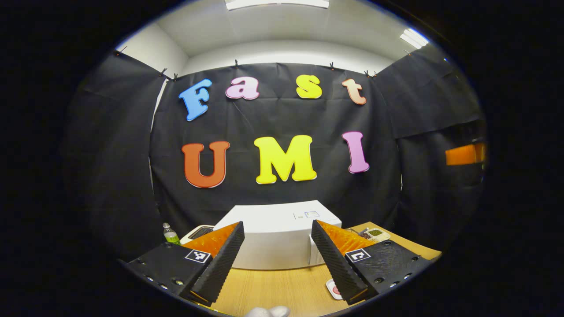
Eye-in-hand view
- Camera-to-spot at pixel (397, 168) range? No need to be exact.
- About 73 centimeters
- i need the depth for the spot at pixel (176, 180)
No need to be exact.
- About 65 centimeters
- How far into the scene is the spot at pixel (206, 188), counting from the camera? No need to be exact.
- About 69 centimeters
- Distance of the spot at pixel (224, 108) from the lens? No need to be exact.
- About 75 centimeters
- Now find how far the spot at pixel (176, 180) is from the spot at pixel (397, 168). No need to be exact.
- About 141 centimeters
